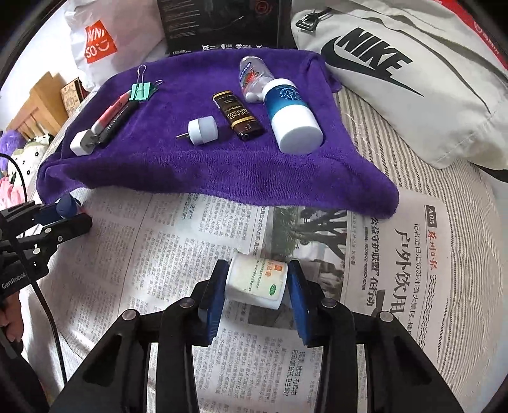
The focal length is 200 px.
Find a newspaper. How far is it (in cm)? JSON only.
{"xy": [190, 229], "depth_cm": 13.7}
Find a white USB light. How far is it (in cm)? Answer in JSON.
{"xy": [202, 130], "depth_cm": 14.6}
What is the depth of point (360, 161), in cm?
11.0
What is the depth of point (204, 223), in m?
0.139
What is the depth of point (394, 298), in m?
0.112
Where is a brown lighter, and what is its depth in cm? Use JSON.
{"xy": [238, 116], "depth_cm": 16.3}
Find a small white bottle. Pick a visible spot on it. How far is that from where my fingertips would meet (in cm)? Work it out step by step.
Where the fingertips would meet: pixel (259, 270), depth: about 12.9 cm
Small white bottle: pixel (255, 281), depth: about 10.0 cm
Forward = object depth - fingertip depth = 10.0 - 12.9 = -2.9 cm
Right of the fingertips: about -0.3 cm
Down from the fingertips: about -0.2 cm
Distance = sqrt(forward^2 + right^2 + down^2) = sqrt((-2.9)^2 + (-0.3)^2 + (-0.2)^2) = 2.9 cm
